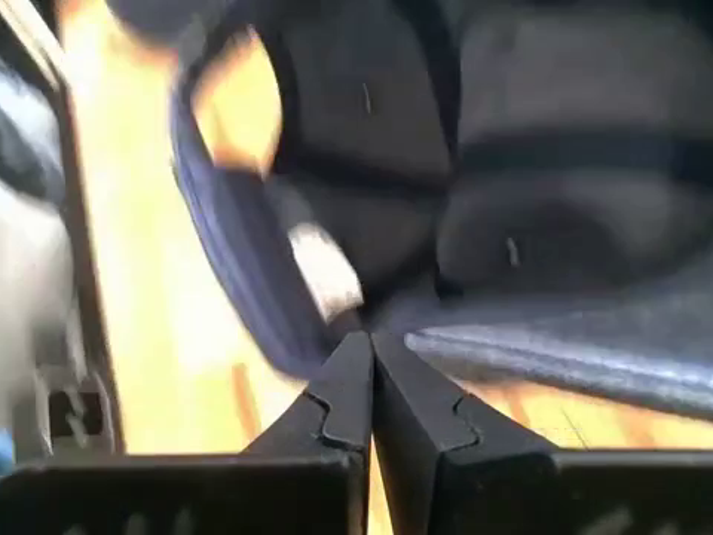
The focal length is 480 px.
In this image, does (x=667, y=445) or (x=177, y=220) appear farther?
(x=177, y=220)

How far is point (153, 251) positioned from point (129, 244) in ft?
0.078

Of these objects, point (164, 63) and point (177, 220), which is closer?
point (177, 220)

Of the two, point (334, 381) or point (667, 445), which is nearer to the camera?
point (334, 381)

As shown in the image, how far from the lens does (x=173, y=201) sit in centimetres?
33.7

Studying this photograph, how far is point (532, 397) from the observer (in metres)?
0.234

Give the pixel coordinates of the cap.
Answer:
(559,177)

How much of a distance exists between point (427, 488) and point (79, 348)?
326 millimetres

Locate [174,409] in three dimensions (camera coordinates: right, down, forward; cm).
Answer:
(-11.2, 8.7, 28.7)

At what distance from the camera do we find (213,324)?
0.297 m

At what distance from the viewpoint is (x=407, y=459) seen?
72 millimetres

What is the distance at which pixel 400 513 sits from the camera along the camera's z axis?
79 mm

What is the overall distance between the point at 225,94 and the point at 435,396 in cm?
33.4

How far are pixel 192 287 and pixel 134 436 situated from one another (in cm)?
9.9

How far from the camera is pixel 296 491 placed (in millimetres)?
34

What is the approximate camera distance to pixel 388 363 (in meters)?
0.085

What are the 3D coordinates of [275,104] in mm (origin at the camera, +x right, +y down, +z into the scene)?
(-57, -114, 335)

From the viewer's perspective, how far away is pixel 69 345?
31.2 cm
